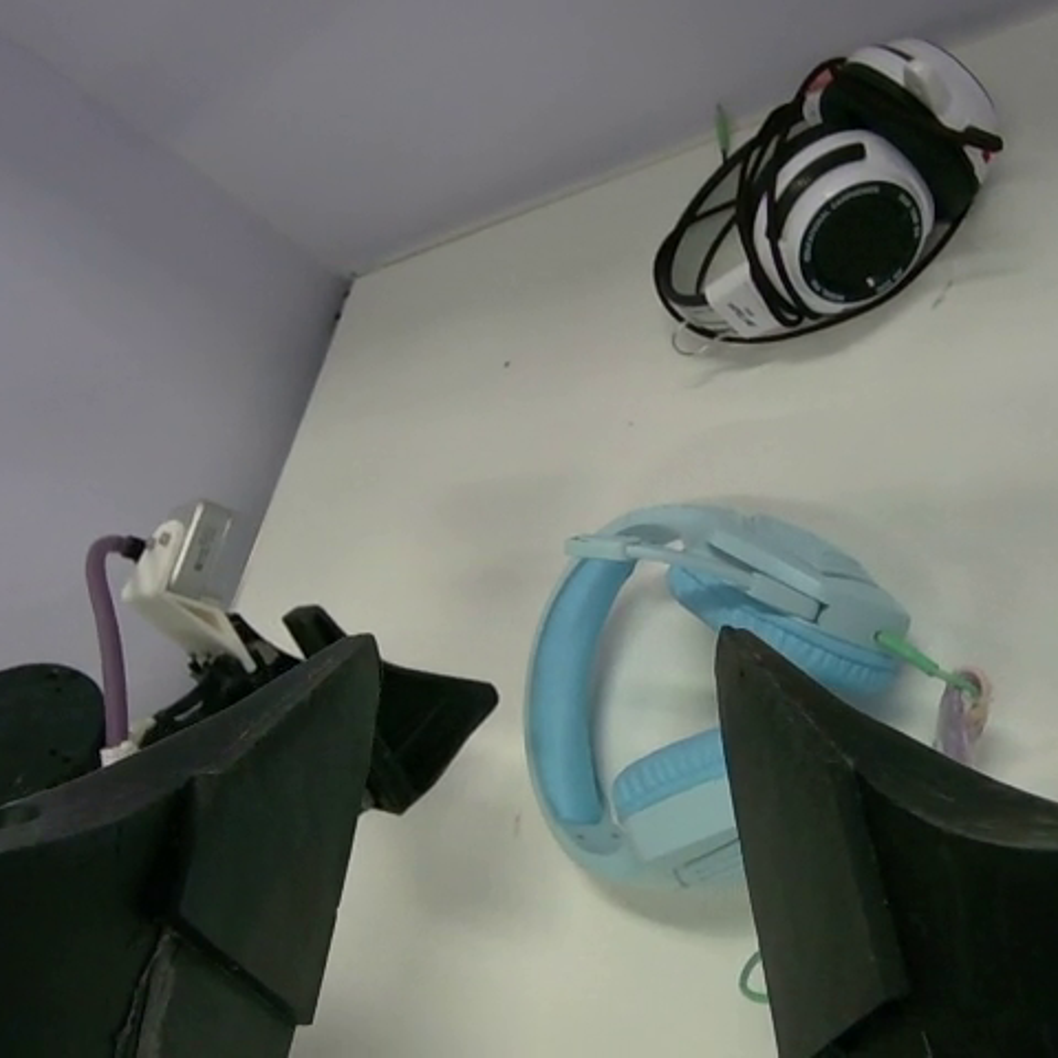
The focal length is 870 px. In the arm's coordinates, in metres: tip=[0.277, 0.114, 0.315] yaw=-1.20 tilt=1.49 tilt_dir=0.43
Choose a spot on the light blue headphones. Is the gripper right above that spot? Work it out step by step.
Light blue headphones: at (757, 574)
Where the gripper would land: (1024, 908)
Offset right in the picture ≈ -0.049 m
Offset up in the picture ≈ 0.128 m
Picture right, in the arm's axes = (cos(yaw), sin(yaw)) = (cos(-1.20), sin(-1.20)) = (0.362, -0.932)
Picture up, in the arm's axes = (-sin(yaw), cos(yaw)) = (0.932, 0.362)
Move = offset right × picture right + offset up × picture up = -0.049 × (0.362, -0.932) + 0.128 × (0.932, 0.362) = (0.102, 0.092) m
New position = tip + move = (0.277, 0.114) + (0.102, 0.092) = (0.379, 0.206) m
Length of the move = √(0.102² + 0.092²) = 0.137 m
Lined up (within 0.02 m)? 0.137 ≥ 0.02, so no
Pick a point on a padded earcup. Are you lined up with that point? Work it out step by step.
Padded earcup: at (854, 671)
Where the gripper would land: (1024, 908)
Offset right in the picture ≈ -0.029 m
Offset up in the picture ≈ 0.089 m
Picture right, in the arm's axes = (cos(yaw), sin(yaw)) = (cos(-1.20), sin(-1.20)) = (0.362, -0.932)
Picture up, in the arm's axes = (-sin(yaw), cos(yaw)) = (0.932, 0.362)
Move = offset right × picture right + offset up × picture up = -0.029 × (0.362, -0.932) + 0.089 × (0.932, 0.362) = (0.072, 0.059) m
New position = tip + move = (0.277, 0.114) + (0.072, 0.059) = (0.349, 0.173) m
Length of the move = √(0.072² + 0.059²) = 0.093 m
Lined up (within 0.02 m)? 0.093 ≥ 0.02, so no
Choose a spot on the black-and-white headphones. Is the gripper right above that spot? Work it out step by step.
Black-and-white headphones: at (854, 181)
Where the gripper would land: (1024, 908)
Offset right in the picture ≈ 0.038 m, after correcting for the viewing angle (in raw pixels, the point is left of the landing spot)
Offset up in the picture ≈ 0.317 m
Picture right, in the arm's axes = (cos(yaw), sin(yaw)) = (cos(-1.20), sin(-1.20)) = (0.362, -0.932)
Picture up, in the arm's axes = (-sin(yaw), cos(yaw)) = (0.932, 0.362)
Move = offset right × picture right + offset up × picture up = 0.038 × (0.362, -0.932) + 0.317 × (0.932, 0.362) = (0.309, 0.079) m
New position = tip + move = (0.277, 0.114) + (0.309, 0.079) = (0.586, 0.193) m
Length of the move = √(0.309² + 0.079²) = 0.319 m
Lined up (within 0.02 m)? 0.319 ≥ 0.02, so no
